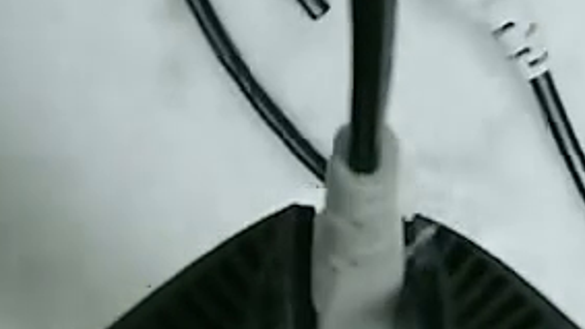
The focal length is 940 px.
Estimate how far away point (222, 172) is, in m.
0.226
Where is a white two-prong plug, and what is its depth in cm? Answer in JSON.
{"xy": [352, 327], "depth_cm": 12.5}
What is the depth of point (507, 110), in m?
0.221
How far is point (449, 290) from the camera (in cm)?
11.7
